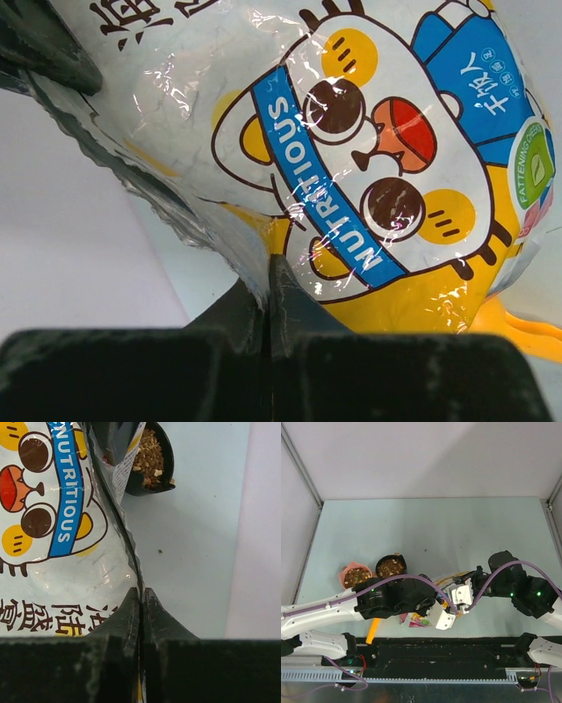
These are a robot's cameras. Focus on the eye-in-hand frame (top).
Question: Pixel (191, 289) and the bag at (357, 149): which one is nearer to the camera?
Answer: The bag at (357, 149) is the nearer one.

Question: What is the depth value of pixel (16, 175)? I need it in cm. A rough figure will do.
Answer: 61 cm or so.

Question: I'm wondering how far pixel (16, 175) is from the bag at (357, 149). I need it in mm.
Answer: Just about 650 mm.

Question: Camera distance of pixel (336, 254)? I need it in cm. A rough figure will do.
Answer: The depth is 16 cm.

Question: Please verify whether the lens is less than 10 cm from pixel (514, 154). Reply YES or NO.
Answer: NO.

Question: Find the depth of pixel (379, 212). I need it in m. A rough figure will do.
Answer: Depth: 0.16 m.

